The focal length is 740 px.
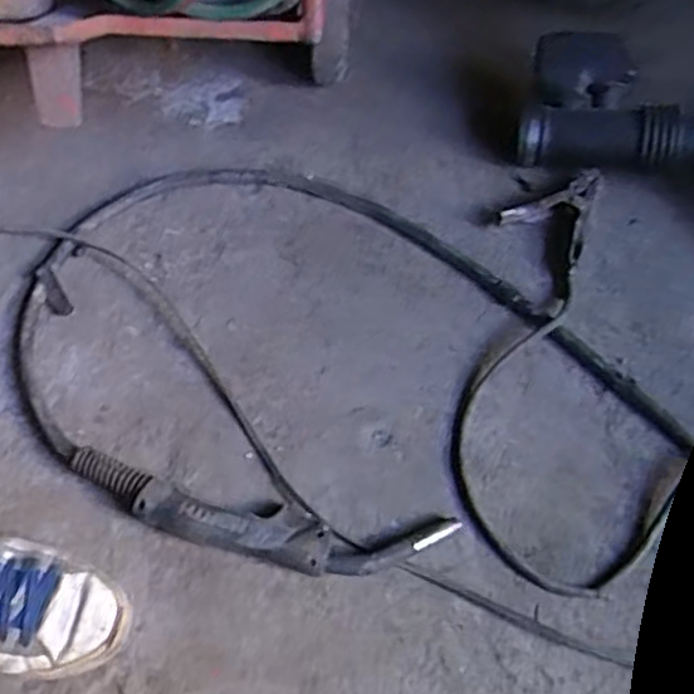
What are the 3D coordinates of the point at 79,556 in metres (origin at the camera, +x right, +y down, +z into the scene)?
(-0.244, 0.191, 0.674)

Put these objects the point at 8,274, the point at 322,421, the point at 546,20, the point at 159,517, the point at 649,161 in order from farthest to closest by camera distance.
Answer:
the point at 546,20, the point at 649,161, the point at 8,274, the point at 322,421, the point at 159,517

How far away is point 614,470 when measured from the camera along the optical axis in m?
0.756

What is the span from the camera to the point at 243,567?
0.681m

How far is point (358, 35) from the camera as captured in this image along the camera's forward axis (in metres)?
1.170

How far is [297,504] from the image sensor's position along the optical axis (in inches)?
27.87

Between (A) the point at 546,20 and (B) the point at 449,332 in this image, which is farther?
(A) the point at 546,20

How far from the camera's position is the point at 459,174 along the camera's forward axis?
967mm

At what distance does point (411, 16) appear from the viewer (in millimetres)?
1166

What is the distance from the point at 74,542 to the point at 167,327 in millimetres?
250

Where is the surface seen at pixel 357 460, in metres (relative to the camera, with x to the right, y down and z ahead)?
(0.011, 0.114, 0.742)

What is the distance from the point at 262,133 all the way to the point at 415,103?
0.224 m

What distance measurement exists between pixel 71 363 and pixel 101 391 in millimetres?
59

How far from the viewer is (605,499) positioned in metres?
0.738

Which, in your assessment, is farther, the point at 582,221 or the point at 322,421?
the point at 582,221

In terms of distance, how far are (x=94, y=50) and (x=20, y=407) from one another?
59.1 cm

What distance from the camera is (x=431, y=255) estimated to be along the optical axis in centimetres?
88.7

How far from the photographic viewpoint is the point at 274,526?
0.673 meters

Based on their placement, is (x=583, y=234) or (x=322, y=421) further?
(x=583, y=234)

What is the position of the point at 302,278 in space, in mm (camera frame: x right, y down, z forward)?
(-53, -81, 871)

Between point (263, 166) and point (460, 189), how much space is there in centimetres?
26.1

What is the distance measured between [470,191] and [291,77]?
0.315m

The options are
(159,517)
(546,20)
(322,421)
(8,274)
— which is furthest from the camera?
(546,20)
